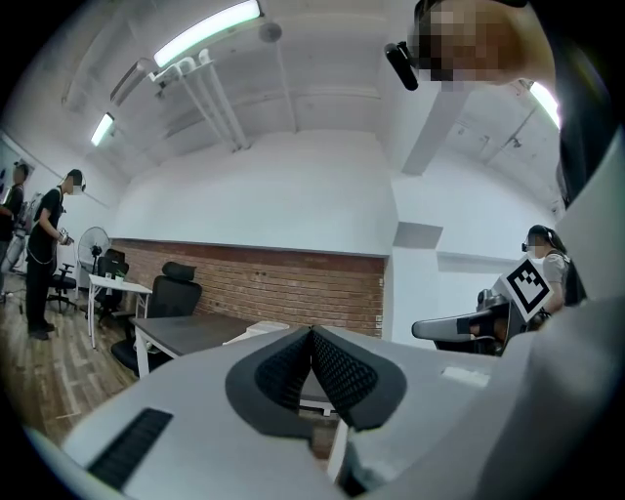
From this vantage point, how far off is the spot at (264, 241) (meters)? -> 1.28 m.
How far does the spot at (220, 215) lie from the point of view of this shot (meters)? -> 1.42 m.
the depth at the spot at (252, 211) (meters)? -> 1.39 m.
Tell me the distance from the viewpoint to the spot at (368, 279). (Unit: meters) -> 1.24 m.
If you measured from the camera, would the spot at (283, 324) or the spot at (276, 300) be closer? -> The spot at (283, 324).
